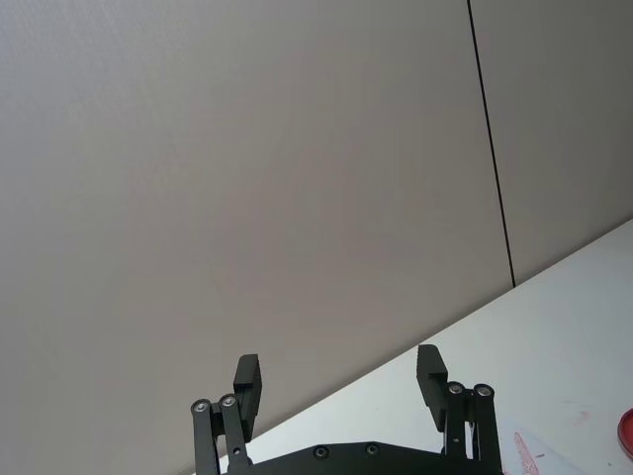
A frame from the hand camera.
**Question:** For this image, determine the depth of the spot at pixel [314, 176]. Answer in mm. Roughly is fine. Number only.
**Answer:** 395

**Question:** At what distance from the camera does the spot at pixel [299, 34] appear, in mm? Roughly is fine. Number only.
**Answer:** 363

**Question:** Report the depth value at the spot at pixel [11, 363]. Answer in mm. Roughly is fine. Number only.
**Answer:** 314

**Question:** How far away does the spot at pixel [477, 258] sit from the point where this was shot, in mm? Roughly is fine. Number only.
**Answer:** 509

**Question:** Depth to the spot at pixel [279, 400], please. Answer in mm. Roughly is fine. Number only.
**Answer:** 420

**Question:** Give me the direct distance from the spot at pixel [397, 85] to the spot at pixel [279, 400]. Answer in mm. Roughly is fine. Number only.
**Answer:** 361

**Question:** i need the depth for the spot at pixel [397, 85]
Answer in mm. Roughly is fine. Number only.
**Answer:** 415

